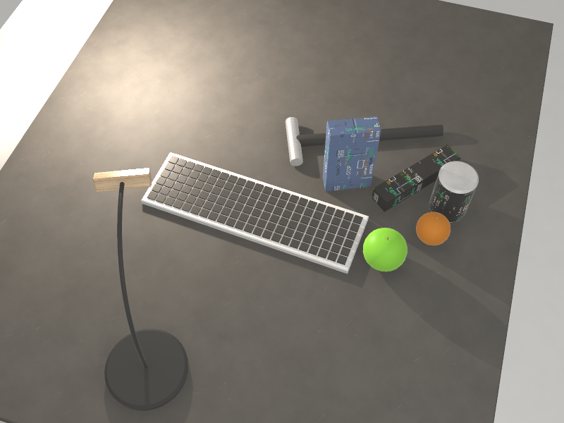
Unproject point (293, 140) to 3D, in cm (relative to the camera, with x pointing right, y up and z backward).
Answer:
(2.4, 14.8, -140.1)

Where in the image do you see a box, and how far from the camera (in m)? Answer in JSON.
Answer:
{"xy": [350, 153], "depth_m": 1.264}

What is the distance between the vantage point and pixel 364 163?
1.297 meters

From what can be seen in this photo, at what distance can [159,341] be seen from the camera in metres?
1.177

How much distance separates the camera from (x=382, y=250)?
1211mm

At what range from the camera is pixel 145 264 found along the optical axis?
4.192 feet

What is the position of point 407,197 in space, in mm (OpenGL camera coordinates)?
(253, 29, -1352)

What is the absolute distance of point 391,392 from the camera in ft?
3.757

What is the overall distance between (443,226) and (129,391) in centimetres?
63.4

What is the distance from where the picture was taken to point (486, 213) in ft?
4.380

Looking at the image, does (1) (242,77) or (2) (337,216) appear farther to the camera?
(1) (242,77)

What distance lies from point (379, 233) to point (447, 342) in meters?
0.227

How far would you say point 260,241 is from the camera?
128.9 cm

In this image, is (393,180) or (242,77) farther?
(242,77)

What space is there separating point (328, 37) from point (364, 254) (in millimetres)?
613

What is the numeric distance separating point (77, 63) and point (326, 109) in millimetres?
587

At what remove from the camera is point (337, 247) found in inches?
50.25
